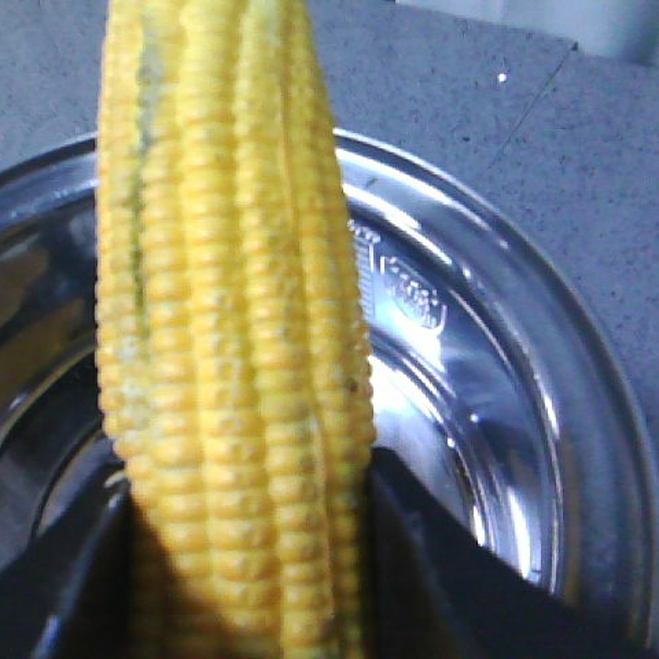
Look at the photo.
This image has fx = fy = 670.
Q: I want to know the distance between the gripper fingertips and the bright yellow corn cob.
A: 3.7 cm
